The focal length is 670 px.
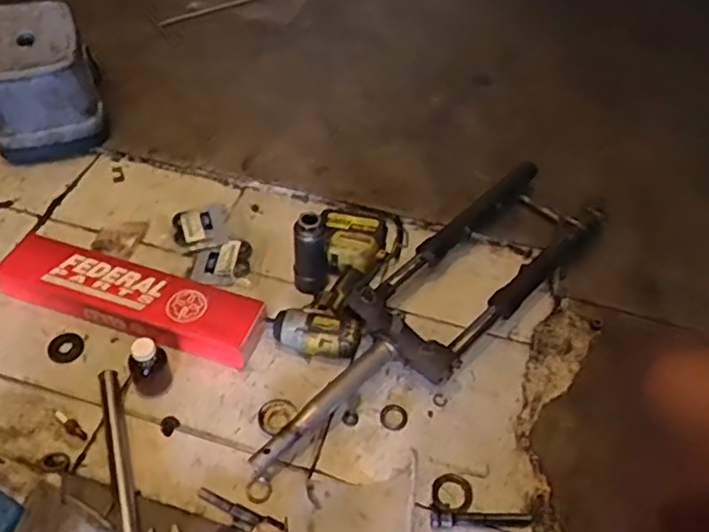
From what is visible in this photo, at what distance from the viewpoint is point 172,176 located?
124.3 centimetres

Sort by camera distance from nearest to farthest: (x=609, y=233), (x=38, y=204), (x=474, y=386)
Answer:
(x=474, y=386) < (x=609, y=233) < (x=38, y=204)

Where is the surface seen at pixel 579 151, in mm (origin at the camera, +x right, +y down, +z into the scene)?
(457, -231, 1349)

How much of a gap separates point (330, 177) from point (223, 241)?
24.3 centimetres

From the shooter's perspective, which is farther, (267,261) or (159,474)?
(267,261)

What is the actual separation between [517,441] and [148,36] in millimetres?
1134

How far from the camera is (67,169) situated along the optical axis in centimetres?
125.0

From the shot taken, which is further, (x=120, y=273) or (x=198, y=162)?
(x=198, y=162)

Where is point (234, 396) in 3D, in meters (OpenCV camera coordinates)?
(-0.171, 0.186, 0.949)

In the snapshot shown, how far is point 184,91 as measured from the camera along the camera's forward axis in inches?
51.93

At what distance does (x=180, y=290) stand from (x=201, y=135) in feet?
1.289

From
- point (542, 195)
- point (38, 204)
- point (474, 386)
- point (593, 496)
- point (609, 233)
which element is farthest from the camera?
point (542, 195)

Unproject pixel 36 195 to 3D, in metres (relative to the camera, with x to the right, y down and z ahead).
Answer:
(-0.576, -0.128, 1.204)

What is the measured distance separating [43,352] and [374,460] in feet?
1.674

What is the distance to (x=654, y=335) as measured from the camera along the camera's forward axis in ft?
3.324

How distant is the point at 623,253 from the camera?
108.5cm

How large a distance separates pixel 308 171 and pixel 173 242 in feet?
0.939

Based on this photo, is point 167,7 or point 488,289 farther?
point 167,7

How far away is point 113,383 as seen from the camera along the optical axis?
928 mm

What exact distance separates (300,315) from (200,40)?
0.778 m

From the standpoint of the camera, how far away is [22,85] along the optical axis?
113.5 centimetres

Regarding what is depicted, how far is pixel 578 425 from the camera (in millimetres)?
917

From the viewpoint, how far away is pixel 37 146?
121.8 centimetres
